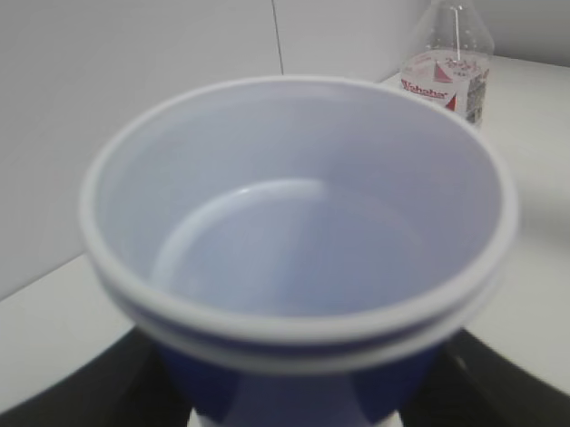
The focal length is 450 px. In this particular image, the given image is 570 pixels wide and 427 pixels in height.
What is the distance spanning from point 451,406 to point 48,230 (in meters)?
0.440

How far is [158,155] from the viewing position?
100 millimetres

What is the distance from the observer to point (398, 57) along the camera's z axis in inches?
28.42

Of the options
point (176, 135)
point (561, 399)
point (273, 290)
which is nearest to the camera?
point (561, 399)

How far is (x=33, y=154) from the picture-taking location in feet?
1.304

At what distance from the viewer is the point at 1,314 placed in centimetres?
41.8

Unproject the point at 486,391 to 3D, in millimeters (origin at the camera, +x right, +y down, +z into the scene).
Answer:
(31, 28, 71)

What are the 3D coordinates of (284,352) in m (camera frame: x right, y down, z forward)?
(0.000, 0.019, 0.063)

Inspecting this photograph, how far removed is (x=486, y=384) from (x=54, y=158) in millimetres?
424

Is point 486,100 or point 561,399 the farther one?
point 486,100

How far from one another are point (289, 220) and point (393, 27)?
2.133 feet

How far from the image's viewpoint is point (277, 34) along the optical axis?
53.6 centimetres

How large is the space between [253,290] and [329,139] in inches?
1.89

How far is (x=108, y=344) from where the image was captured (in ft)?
1.229

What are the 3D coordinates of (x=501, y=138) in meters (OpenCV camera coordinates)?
(0.263, -0.092, 0.544)

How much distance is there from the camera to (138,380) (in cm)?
7.6

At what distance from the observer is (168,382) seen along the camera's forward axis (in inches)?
3.59

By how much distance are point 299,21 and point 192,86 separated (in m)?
0.170

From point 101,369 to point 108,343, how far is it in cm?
32.7

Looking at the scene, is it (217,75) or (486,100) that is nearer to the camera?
(217,75)

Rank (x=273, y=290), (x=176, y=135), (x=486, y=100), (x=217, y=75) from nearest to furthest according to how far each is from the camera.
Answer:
(x=176, y=135) → (x=273, y=290) → (x=217, y=75) → (x=486, y=100)

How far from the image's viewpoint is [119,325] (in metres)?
0.389

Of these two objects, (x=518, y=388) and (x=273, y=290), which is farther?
(x=273, y=290)
